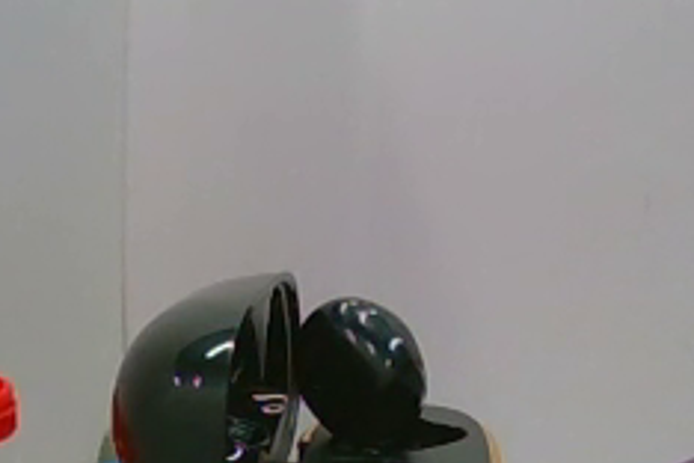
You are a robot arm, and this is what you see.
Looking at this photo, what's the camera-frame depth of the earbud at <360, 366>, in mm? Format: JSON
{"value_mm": 130}

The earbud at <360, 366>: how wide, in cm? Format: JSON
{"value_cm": 1.4}

